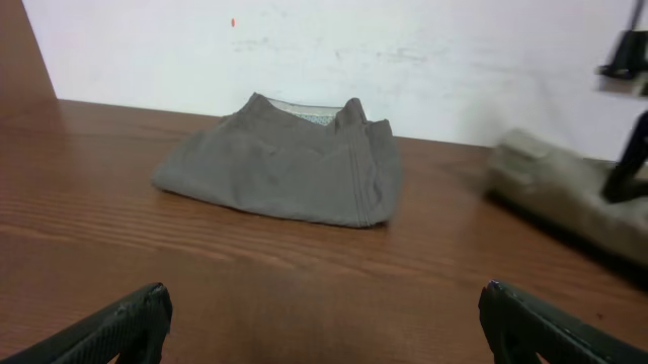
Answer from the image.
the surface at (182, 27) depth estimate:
53.4 cm
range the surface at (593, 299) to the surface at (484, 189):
19.3 cm
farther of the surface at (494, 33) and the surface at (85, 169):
the surface at (494, 33)
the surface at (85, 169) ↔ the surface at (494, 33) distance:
62.0 cm
